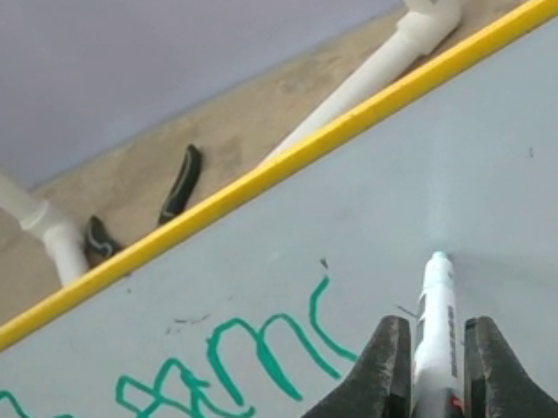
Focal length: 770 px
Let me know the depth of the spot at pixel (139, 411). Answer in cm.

26.6

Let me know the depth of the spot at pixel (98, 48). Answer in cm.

82.7

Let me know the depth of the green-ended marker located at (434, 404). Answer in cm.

11.6

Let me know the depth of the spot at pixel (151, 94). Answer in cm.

85.8

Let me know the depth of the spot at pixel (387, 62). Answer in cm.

59.0

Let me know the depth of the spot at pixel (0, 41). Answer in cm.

84.6

